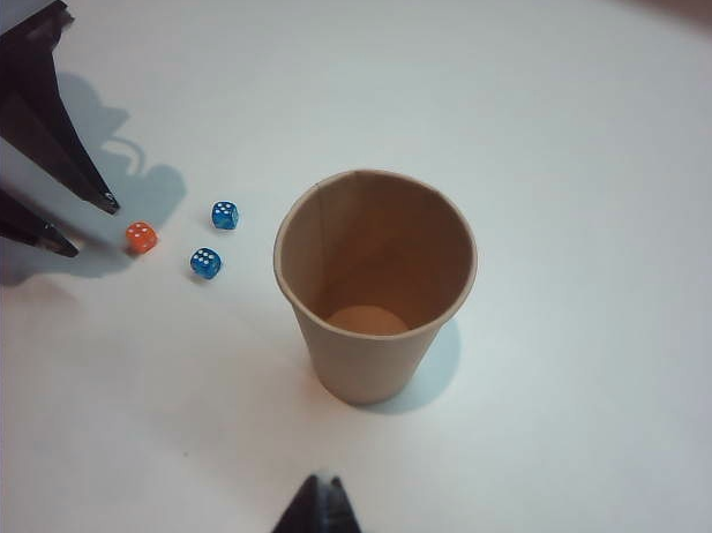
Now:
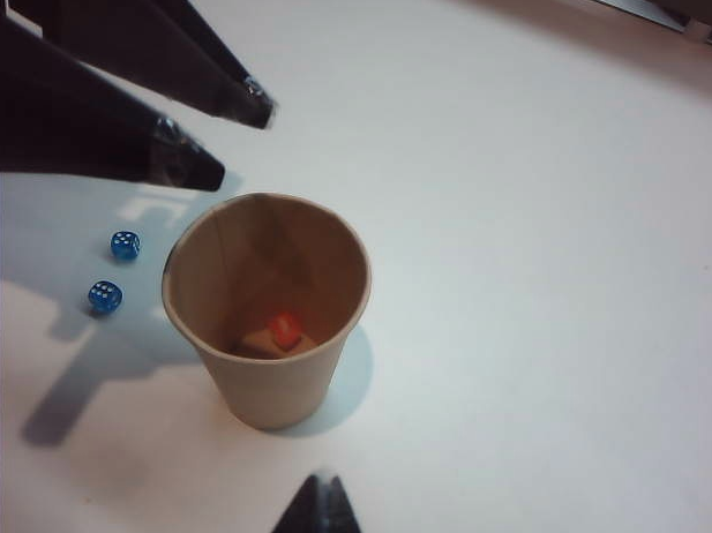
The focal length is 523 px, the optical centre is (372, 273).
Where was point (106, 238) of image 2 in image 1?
[207, 207]
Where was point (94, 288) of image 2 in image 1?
[196, 255]
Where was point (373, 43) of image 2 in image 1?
[473, 23]
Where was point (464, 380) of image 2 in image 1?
[552, 376]
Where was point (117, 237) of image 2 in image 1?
[217, 206]
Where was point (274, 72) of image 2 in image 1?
[371, 51]
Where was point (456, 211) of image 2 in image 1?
[552, 201]
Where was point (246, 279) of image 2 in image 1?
[342, 256]
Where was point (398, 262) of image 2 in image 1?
[489, 250]
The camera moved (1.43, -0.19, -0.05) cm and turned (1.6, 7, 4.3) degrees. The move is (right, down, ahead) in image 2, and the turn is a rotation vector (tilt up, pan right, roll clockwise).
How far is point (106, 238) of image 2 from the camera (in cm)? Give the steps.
In image 1: (207, 207)
Lens distortion: small
With the camera's turn undone = (207, 207) rotated by (-1.6, -7, -4.3) degrees = (130, 235)
Disparity in x = 130 - 106 = 24 px
Pixels from centre = 130 - 372 = -242 px
Depth = (focal length × move right - pixels from centre × move ahead) / disparity = (523 × 1.43 - (-242) × (-0.05)) / 24 = (747.89 - 12.1) / 24 = 735.79 / 24 = 30.7 cm
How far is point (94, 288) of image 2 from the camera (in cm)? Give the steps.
In image 1: (196, 255)
Lens distortion: small
With the camera's turn undone = (196, 255) rotated by (-1.6, -7, -4.3) degrees = (121, 285)
Disparity in x = 121 - 94 = 27 px
Pixels from centre = 121 - 372 = -251 px
Depth = (focal length × move right - pixels from centre × move ahead) / disparity = (523 × 1.43 - (-251) × (-0.05)) / 27 = (747.89 - 12.55) / 27 = 735.34 / 27 = 27.2 cm
